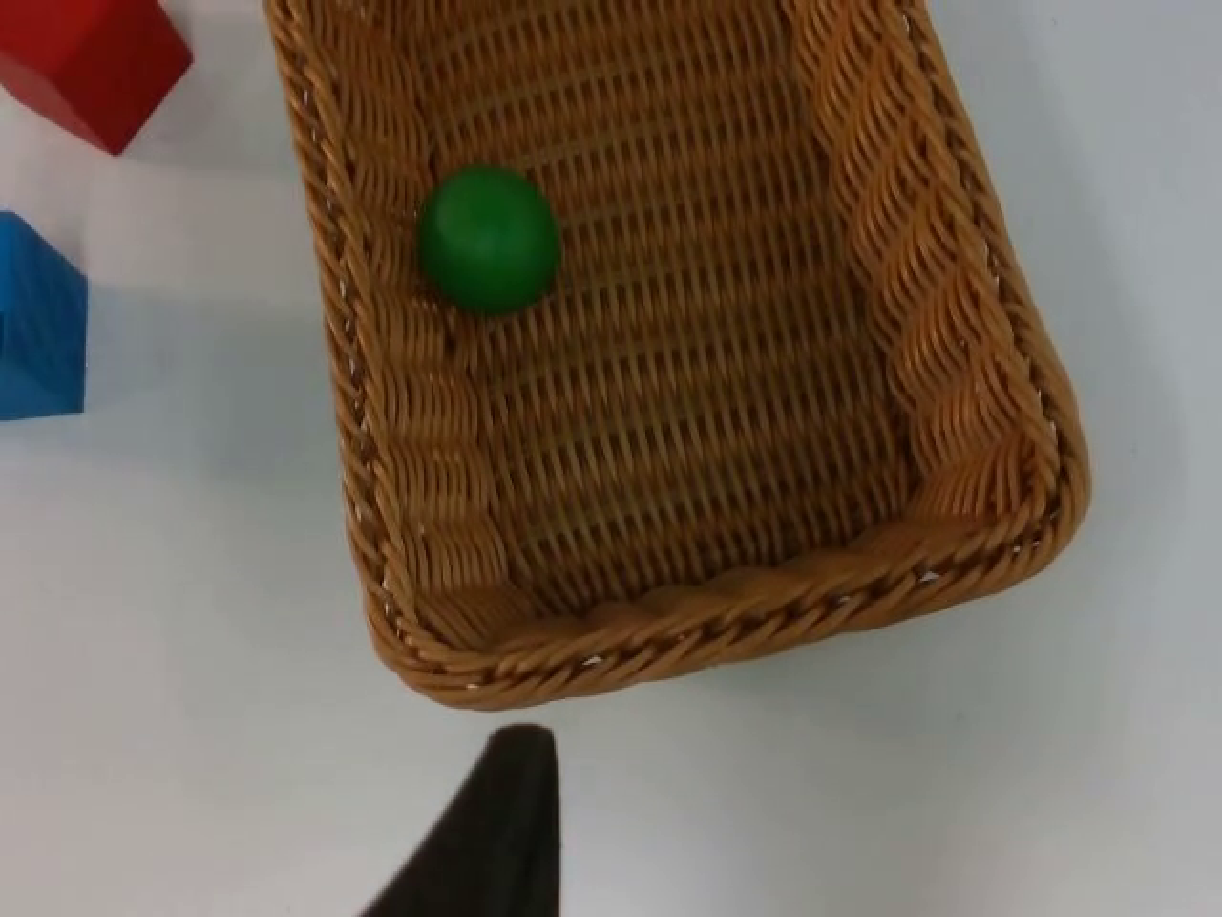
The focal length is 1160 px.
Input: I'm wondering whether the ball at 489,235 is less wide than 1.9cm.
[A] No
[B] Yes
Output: A
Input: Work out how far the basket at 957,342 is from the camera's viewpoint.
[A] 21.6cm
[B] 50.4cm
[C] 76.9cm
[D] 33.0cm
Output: D
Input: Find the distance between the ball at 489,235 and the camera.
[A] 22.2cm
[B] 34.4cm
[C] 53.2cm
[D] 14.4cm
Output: B
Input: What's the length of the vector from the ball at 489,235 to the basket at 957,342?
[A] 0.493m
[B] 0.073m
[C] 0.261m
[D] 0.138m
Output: D
